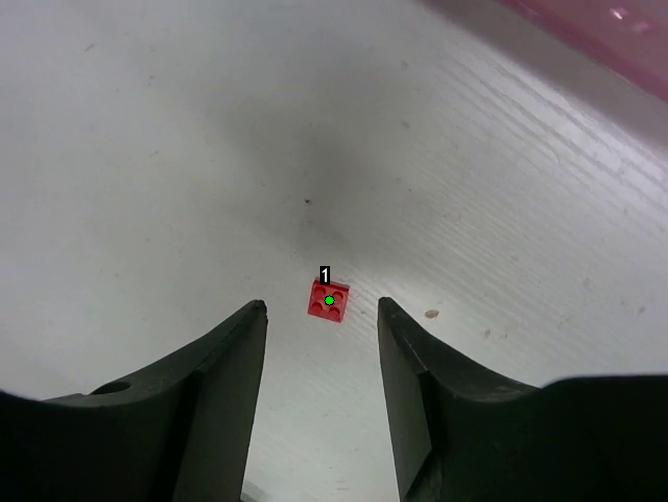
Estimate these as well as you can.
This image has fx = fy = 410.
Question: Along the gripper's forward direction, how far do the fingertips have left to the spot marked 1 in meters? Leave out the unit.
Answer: 0.021

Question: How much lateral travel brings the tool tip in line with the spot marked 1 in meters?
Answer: right: 0.002

